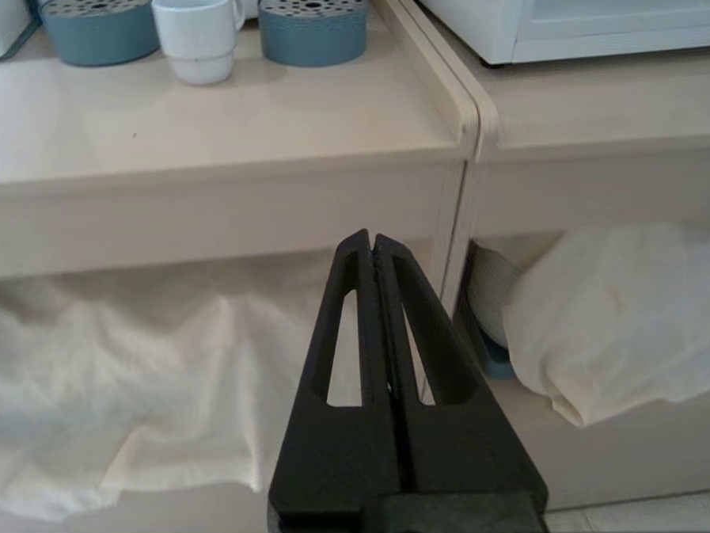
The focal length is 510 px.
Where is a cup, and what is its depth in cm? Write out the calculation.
Location: (199, 29)
Endpoints: (160, 41), (238, 29)
Size in pixels = sqrt((238 - 160)**2 + (41 - 29)**2) = 79 px
Physical size ~ 7.5 cm
Depth = focal length * physical size / size in pixels = 510 * 7.5 / 79 = 48.4 cm
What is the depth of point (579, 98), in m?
0.479
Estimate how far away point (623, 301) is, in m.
0.722
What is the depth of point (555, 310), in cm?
71.4
